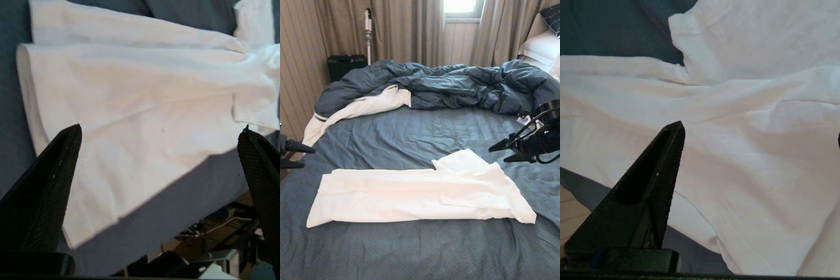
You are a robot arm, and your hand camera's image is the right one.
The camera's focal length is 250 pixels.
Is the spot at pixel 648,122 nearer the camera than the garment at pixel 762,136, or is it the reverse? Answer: garment at pixel 762,136
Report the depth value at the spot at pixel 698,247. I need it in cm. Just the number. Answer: 32.5
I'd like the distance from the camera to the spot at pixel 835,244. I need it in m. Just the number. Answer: 0.188
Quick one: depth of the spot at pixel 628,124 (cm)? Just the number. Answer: 34.6
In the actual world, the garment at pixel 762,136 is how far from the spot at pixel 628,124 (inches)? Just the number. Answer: 7.9
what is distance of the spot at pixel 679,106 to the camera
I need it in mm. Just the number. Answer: 284
